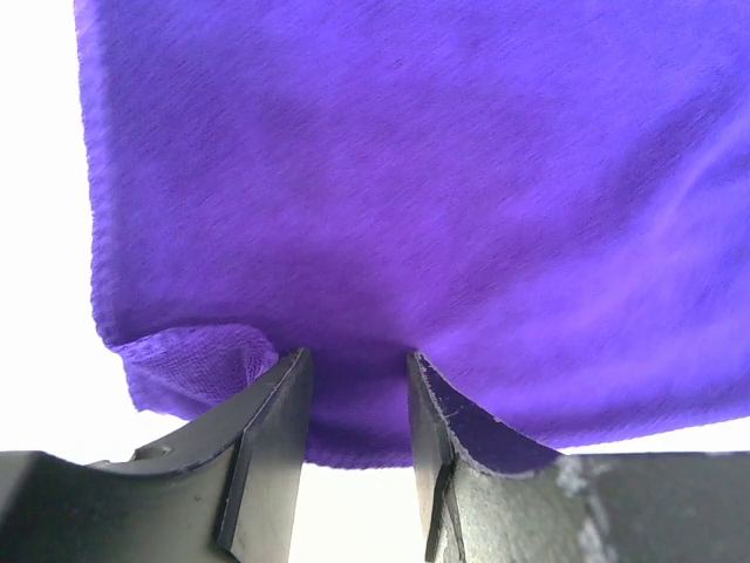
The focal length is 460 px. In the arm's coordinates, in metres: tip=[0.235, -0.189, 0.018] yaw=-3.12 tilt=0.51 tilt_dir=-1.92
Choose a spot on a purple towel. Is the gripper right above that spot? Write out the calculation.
Purple towel: at (500, 188)
Going straight down, the gripper lands at: (356, 359)
Offset right in the image ≈ 0.045 m
Offset up in the image ≈ 0.054 m
Image right, in the arm's axes = (cos(yaw), sin(yaw)) = (cos(-3.12), sin(-3.12)) = (-1.000, -0.022)
Image up, in the arm's axes = (-sin(yaw), cos(yaw)) = (0.022, -1.000)
Move = offset right × image right + offset up × image up = 0.045 × (-1.000, -0.022) + 0.054 × (0.022, -1.000) = (-0.044, -0.055) m
Target = tip + move = (0.235, -0.189) + (-0.044, -0.055) = (0.191, -0.244) m
Length of the move = √((-0.044)² + (-0.055)²) = 0.070 m
Lined up (within 0.02 m)? 0.070 ≥ 0.02, so no
